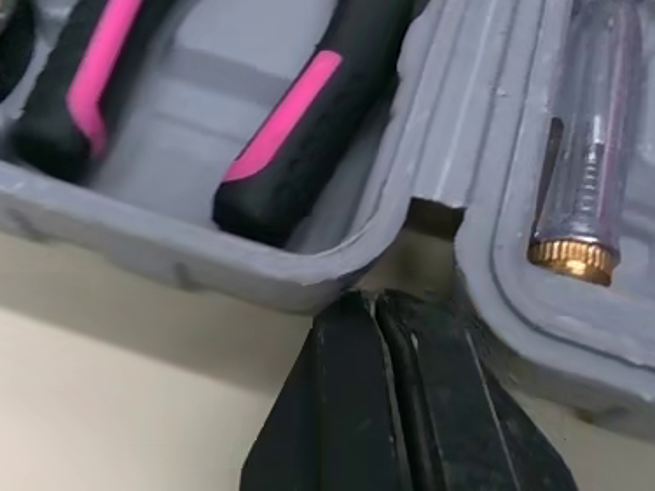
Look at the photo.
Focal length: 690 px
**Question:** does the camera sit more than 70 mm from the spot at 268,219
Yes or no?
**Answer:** Yes.

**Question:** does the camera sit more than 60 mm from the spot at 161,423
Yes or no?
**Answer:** Yes.

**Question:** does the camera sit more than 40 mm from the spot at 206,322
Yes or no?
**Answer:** Yes.

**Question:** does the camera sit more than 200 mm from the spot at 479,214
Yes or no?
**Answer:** No.

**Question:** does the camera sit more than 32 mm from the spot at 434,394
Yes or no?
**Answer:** Yes.

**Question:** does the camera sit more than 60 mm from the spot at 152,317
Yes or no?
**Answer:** Yes.

